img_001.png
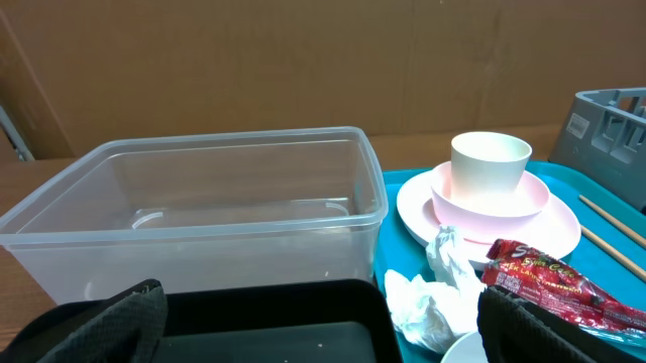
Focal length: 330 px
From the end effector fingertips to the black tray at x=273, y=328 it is 20.1 cm.
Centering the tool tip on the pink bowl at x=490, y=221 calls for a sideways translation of 15.8 cm to the right.
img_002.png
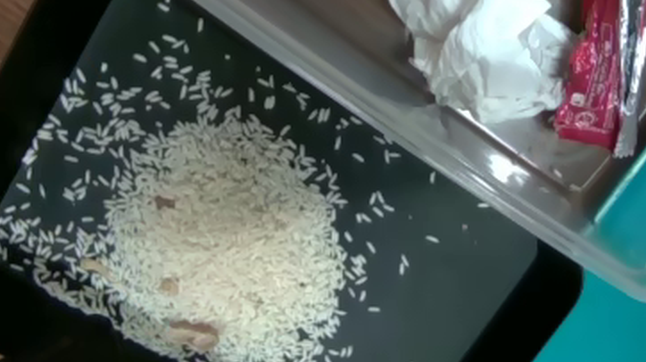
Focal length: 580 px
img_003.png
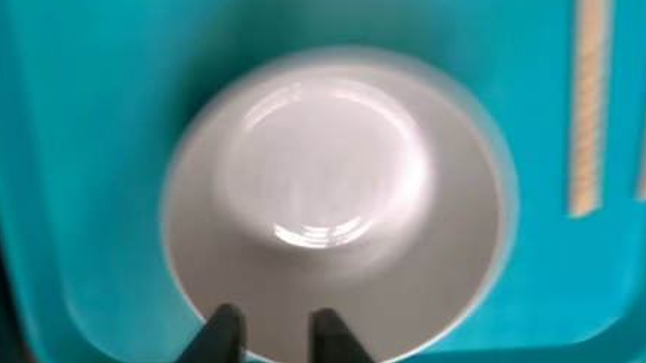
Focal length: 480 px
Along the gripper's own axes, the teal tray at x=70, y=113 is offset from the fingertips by 8.7 cm to the left, 0.1 cm up and 11.8 cm forward.
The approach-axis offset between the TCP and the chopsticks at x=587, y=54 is 12.5 cm.
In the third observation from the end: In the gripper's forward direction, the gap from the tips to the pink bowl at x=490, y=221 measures 19.2 cm.
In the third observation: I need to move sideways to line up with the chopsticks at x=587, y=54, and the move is 12.8 cm to the right.
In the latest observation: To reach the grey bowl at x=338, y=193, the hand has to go right.
